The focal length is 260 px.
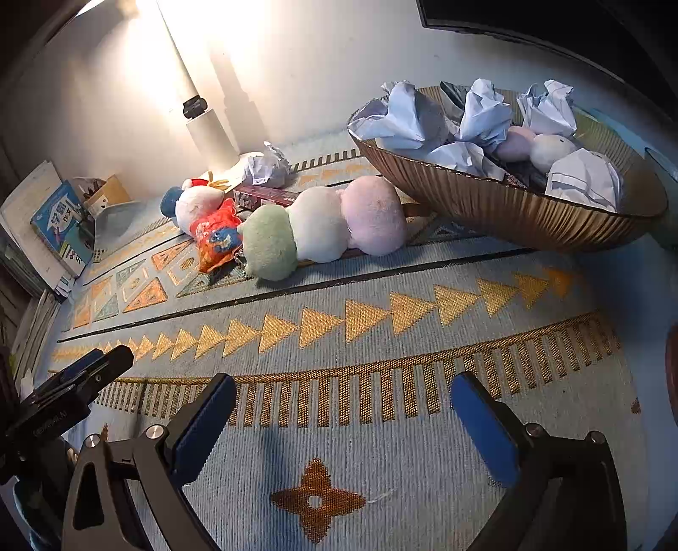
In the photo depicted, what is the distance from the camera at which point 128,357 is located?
0.464 ft

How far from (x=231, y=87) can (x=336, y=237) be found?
35.1 centimetres

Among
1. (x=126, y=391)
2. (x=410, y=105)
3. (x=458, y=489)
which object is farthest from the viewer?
(x=126, y=391)

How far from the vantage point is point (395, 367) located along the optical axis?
124 mm

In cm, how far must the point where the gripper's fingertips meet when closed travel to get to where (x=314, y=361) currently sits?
1.8

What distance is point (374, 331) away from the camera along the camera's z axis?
0.455 ft

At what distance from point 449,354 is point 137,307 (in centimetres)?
28.4

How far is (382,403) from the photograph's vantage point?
0.12 metres

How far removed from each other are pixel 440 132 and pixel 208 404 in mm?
177

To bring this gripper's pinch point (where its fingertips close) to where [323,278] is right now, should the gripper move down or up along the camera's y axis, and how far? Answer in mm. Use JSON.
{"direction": "up", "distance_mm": 51}

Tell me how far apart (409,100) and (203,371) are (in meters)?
0.20

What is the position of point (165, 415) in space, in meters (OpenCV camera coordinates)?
(-0.119, 0.077, 0.134)

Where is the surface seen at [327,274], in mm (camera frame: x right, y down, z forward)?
(-9, -17, 172)

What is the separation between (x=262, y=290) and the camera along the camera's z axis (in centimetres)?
17.8

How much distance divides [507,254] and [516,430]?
12.4cm

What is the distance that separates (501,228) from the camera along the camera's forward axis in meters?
0.11

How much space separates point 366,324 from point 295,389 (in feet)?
0.17

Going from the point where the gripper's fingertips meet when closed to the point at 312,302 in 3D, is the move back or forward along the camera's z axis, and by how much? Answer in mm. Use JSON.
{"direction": "forward", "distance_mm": 31}

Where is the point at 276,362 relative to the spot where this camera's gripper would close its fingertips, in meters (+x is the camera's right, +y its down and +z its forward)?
(-0.038, -0.002, 0.012)

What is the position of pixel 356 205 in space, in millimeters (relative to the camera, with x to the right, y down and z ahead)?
(8, -58, 153)

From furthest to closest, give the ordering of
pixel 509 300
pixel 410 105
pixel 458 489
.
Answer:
pixel 509 300
pixel 410 105
pixel 458 489

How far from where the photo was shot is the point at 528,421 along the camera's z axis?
0.09m

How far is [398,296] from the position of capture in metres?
0.15

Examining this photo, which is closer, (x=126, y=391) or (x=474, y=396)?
(x=474, y=396)

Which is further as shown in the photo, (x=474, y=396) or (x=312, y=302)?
(x=312, y=302)

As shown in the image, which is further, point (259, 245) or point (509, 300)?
point (259, 245)

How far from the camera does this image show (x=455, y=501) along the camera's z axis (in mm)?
79
